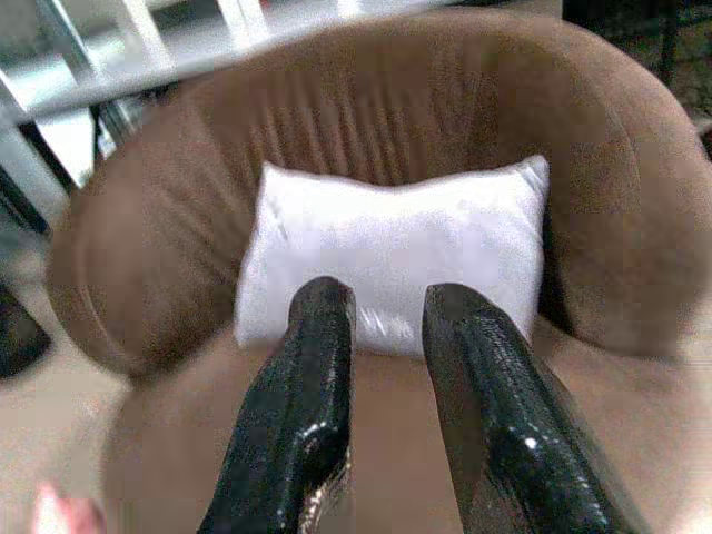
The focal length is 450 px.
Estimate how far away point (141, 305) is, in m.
0.649
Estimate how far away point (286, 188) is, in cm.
62.5
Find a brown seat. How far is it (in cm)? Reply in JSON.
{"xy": [414, 99], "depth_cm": 64.4}
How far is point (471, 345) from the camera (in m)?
0.070
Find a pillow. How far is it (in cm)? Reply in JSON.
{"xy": [465, 228], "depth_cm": 49.2}
